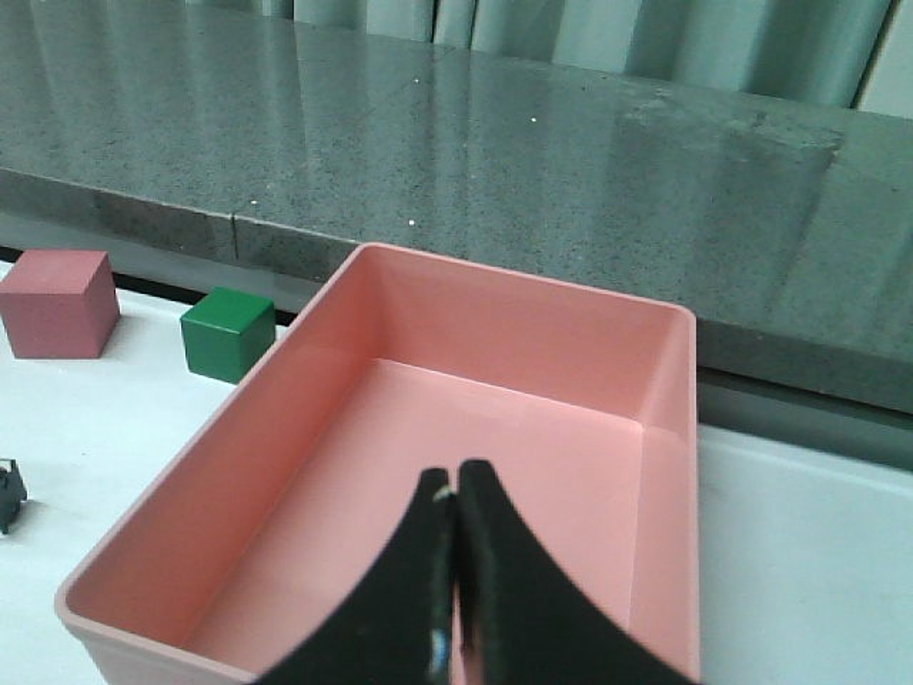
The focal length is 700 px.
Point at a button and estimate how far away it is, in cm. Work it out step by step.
Location: (7, 497)
Opposite edges: (13, 460), (13, 523)
Span in the image = 523 - 460 = 63 px
Physical span ≈ 3.7 cm
Distance from the camera = focal length × physical span / span in the image = 700 × 3.7 / 63 = 41.1 cm
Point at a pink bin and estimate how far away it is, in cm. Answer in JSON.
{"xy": [671, 428], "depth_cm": 41.7}
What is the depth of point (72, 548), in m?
0.392
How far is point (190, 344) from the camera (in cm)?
50.7
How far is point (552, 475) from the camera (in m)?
0.457
